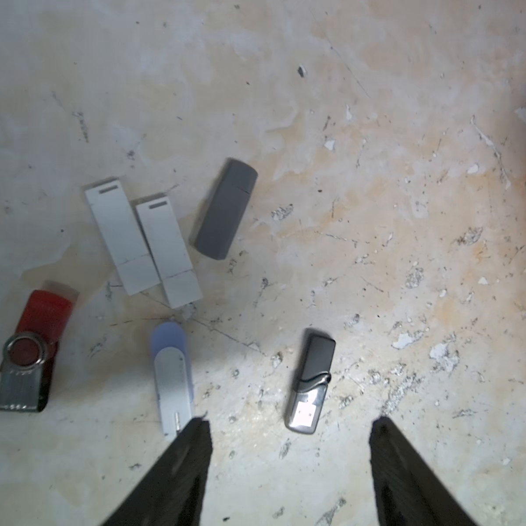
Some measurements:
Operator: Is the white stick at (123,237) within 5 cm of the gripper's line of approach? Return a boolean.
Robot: False
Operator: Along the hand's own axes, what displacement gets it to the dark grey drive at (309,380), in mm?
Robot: Right: 8 mm / down: 47 mm / forward: 63 mm.
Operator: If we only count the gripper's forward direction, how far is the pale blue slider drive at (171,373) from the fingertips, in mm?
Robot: 52 mm.
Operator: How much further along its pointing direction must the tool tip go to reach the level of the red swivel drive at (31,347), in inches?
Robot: 1.9 in.
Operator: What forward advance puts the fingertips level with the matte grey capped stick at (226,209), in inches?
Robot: 4.0 in.
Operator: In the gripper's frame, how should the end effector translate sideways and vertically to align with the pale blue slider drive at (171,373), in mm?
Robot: Left: 66 mm / down: 31 mm.
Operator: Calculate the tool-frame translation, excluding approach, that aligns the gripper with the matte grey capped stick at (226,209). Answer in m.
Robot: Left: 0.040 m / up: 0.038 m.
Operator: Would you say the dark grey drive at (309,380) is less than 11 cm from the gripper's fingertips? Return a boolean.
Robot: True
